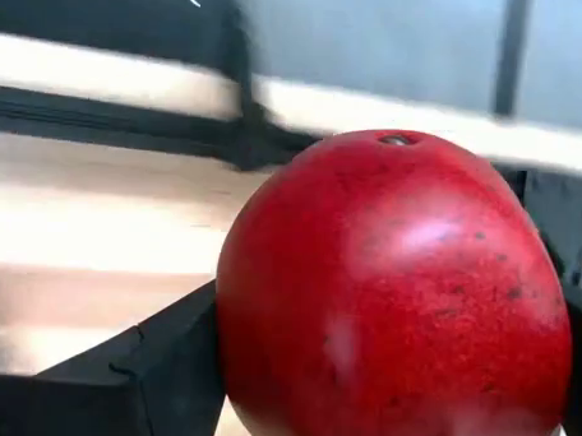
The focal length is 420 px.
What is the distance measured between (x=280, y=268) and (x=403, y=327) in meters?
0.023

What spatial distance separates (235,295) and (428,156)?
0.044 metres

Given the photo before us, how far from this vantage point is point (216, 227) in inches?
9.04

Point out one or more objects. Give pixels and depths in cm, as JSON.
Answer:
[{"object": "red apple", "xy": [396, 291], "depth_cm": 6.3}]

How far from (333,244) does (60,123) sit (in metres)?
0.192

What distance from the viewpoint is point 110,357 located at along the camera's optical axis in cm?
6.5

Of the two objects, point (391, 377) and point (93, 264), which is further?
point (93, 264)

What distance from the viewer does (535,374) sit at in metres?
0.063

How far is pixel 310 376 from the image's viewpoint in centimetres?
6.7

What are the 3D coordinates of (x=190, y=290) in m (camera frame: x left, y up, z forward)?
(0.053, -0.039, 0.233)

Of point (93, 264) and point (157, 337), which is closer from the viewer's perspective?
point (157, 337)

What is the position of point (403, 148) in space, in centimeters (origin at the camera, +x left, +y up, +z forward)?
(-2.1, 1.3, 7.6)

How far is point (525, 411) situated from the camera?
6.3cm

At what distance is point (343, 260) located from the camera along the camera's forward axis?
0.215ft

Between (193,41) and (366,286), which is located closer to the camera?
(366,286)

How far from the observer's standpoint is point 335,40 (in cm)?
22.4

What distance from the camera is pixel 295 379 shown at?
68 millimetres
